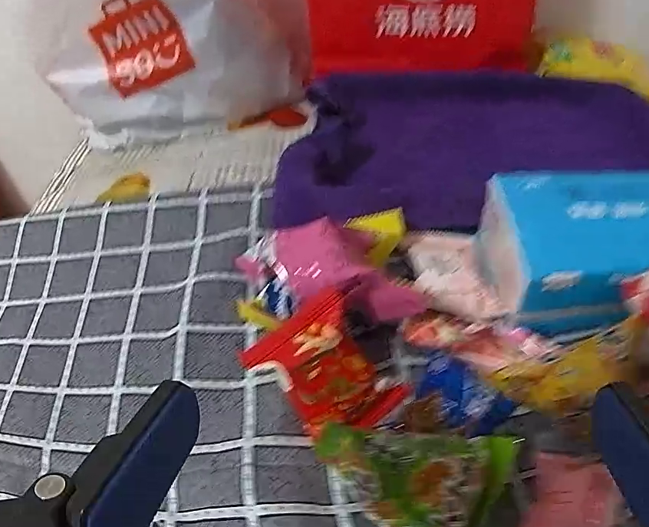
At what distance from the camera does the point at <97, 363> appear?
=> 271 millimeters, roughly.
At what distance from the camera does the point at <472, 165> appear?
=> 368 millimeters, roughly.
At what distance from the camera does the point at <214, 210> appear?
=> 352 millimeters, roughly.
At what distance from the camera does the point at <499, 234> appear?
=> 258 millimeters, roughly.
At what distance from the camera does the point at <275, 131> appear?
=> 446 millimeters, roughly.
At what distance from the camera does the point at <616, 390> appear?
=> 88 millimeters, roughly.
